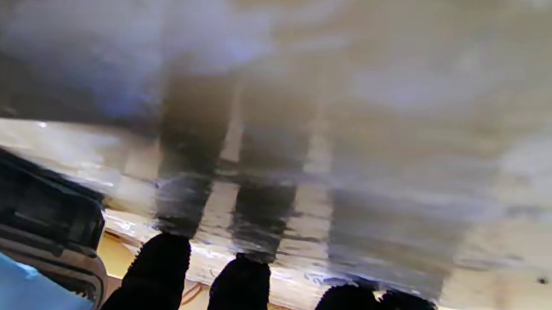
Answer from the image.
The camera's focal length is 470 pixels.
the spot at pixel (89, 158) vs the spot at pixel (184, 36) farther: spot at pixel (89, 158)
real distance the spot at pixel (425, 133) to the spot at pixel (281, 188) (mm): 31
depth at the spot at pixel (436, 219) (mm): 72
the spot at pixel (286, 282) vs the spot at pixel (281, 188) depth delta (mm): 166
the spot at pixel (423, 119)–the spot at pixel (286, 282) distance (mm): 208
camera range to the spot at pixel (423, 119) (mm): 43
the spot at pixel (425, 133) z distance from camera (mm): 46
